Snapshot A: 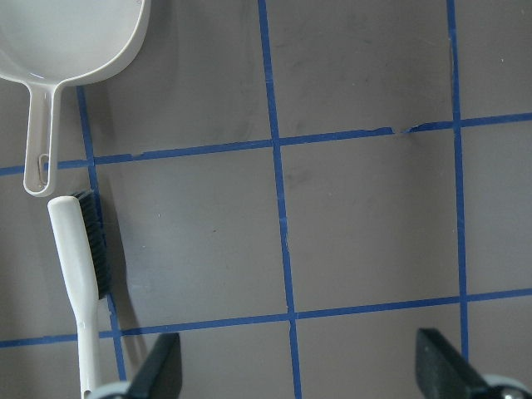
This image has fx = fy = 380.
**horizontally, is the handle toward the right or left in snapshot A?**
left

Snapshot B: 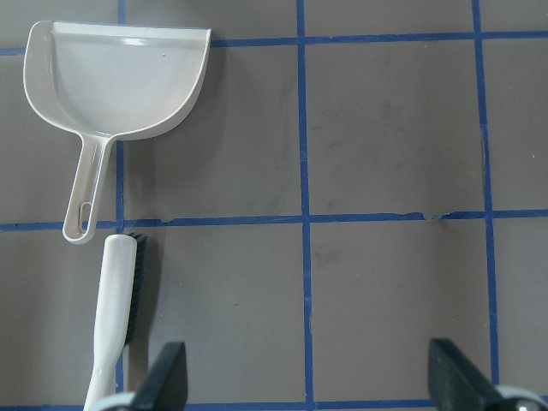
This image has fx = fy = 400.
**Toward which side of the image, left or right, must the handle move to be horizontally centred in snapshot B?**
right

